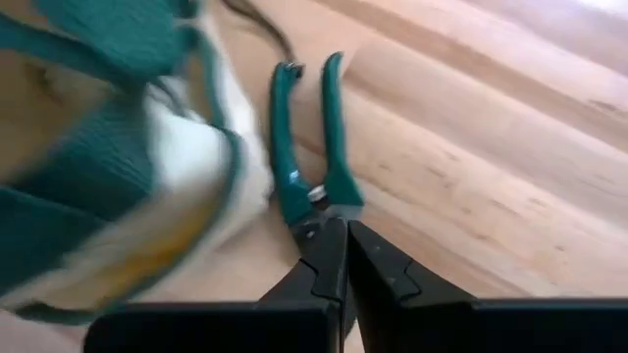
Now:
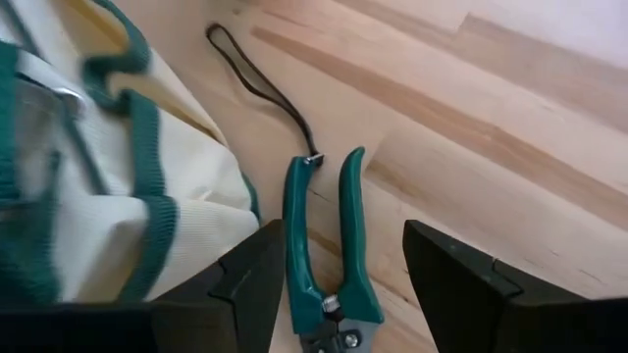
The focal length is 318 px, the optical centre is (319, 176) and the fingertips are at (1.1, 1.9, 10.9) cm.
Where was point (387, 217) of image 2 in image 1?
[363, 119]
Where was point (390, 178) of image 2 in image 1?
[364, 85]
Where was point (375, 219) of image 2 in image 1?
[352, 121]
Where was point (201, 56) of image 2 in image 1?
out of view
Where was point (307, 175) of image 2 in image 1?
[289, 82]
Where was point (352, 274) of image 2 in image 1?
[336, 162]
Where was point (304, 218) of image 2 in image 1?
[288, 122]
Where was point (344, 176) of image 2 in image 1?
[325, 76]
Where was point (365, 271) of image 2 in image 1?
[346, 161]
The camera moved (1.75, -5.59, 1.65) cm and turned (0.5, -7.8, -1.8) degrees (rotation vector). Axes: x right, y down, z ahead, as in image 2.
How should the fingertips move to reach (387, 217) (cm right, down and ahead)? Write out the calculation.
Match in image 1: (363, 119)
Lens distortion: small
Corrected for the turn = (363, 119) rotated by (-0.5, 7.8, 1.8) degrees = (410, 122)
Parallax in y = 122 − 217 = -95 px
Pixels from centre = 122 − 176 = -54 px
Depth = (focal length × move down − pixels from centre × move ahead) ÷ parallax = (318 × (-5.59) − (-54) × 1.65) ÷ (-95) = (-1777.62 − (-89.1)) ÷ (-95) = -1688.52 ÷ (-95) = 17.8 cm
Right of the camera = (x − centre x) × depth ÷ focal length = (387 − 319) × 17.8 ÷ 318 = 3.8 cm
Down from the camera = (y − centre y) × depth ÷ focal length = (217 − 176) × 17.8 ÷ 318 = 2.3 cm
Offset = (right, down, depth) − fingertips = (3.8, 2.3, 17.8) − (1.1, 1.9, 10.9) = (2.7, 0.4, 6.9) cm
If I closed now, would that point be between the fingertips? no
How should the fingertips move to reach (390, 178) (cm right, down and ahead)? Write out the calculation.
Match in image 1: (364, 85)
Lens distortion: small
Corrected for the turn = (364, 85) rotated by (-0.5, 7.8, 1.8) degrees = (412, 88)
Parallax in y = 88 − 178 = -90 px
Pixels from centre = 88 − 176 = -88 px
Depth = (focal length × move down − pixels from centre × move ahead) ÷ parallax = (318 × (-5.59) − (-88) × 1.65) ÷ (-90) = (-1777.62 − (-145.2)) ÷ (-90) = -1632.42 ÷ (-90) = 18.1 cm
Right of the camera = (x − centre x) × depth ÷ focal length = (390 − 319) × 18.1 ÷ 318 = 4.0 cm
Down from the camera = (y − centre y) × depth ÷ focal length = (178 − 176) × 18.1 ÷ 318 = 0.1 cm
Offset = (right, down, depth) − fingertips = (4.0, 0.1, 18.1) − (1.1, 1.9, 10.9) = (2.9, -1.8, 7.2) cm
If I closed now, would that point be between the fingertips? no
